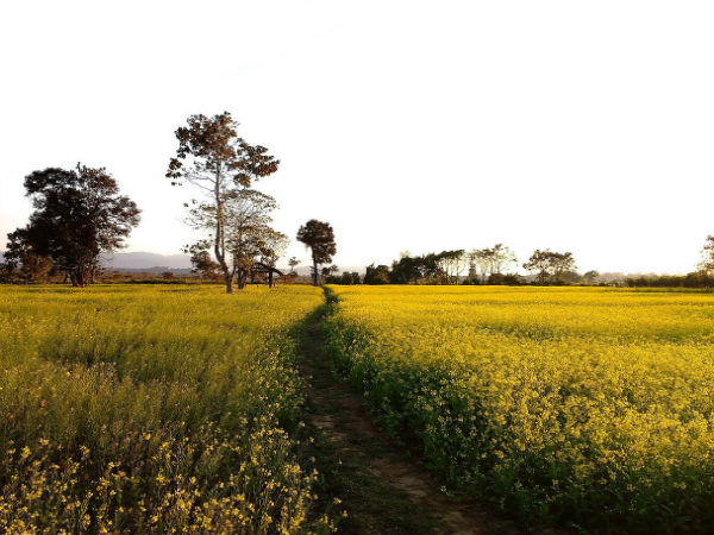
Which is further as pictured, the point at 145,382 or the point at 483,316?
the point at 483,316

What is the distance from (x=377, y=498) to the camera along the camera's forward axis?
4.73m

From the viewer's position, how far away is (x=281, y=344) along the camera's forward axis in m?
12.1

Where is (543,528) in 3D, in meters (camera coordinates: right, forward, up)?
(2.13, 4.17, -2.98)

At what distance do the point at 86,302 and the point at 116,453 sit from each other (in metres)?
19.0

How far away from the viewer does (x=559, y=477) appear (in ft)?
14.8

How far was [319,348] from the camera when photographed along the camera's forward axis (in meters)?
14.1

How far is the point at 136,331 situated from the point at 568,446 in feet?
37.6

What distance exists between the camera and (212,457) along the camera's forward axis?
4.39m

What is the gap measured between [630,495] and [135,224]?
59.1 meters

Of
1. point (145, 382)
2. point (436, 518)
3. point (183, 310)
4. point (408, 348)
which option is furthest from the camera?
point (183, 310)

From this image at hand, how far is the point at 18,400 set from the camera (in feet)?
17.5

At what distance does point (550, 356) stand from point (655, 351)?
3.82m

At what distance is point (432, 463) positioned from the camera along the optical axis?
5520mm

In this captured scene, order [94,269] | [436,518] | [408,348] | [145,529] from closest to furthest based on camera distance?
1. [145,529]
2. [436,518]
3. [408,348]
4. [94,269]

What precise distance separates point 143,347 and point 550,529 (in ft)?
30.8

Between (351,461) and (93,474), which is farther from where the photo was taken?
(351,461)

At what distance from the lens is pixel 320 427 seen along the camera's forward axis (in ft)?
22.4

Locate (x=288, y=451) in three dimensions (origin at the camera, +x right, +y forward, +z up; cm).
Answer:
(-99, 527, -265)

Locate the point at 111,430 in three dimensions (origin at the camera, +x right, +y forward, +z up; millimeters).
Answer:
(-3310, 4918, -2204)

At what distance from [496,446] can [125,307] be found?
1833 centimetres

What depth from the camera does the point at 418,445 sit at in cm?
623
